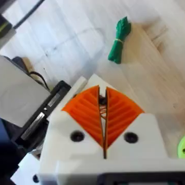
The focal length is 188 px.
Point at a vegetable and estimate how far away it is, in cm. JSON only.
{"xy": [118, 38], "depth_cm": 41.6}
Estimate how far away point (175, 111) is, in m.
0.391
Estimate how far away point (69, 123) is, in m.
0.129
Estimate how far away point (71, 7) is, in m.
0.466
